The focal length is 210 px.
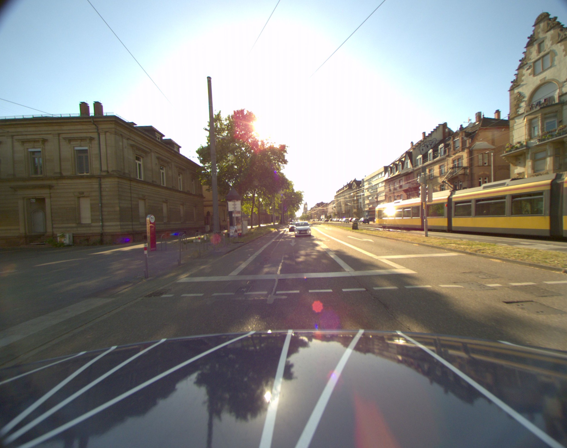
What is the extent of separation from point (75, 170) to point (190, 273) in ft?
56.7

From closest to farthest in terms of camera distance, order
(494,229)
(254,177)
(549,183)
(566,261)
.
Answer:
(566,261), (549,183), (494,229), (254,177)

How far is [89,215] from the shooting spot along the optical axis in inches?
680

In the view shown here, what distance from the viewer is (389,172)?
185 feet

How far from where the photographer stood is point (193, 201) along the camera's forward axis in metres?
29.3

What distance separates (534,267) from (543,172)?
998 inches

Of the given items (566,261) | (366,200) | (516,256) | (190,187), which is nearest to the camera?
(566,261)

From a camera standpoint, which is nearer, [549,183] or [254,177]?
[549,183]

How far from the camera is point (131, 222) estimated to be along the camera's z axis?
18135 mm

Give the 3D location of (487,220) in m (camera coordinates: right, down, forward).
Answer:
(12.90, -0.19, 12.84)

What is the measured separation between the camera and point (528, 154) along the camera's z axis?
70.9ft

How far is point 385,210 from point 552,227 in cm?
1828

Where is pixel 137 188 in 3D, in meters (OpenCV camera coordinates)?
(-12.70, -3.10, 18.89)

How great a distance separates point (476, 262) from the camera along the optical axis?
688 cm

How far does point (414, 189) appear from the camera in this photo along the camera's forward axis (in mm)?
43923

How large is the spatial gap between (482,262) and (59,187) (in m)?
26.3

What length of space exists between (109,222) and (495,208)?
2897 cm

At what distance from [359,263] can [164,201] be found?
21835mm

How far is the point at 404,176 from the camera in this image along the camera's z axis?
48917mm

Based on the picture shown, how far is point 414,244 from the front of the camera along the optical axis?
10.7m

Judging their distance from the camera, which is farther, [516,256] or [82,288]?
[516,256]

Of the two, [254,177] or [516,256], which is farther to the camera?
[254,177]

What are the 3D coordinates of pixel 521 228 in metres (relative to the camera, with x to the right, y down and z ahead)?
(12.83, 0.22, 10.84)
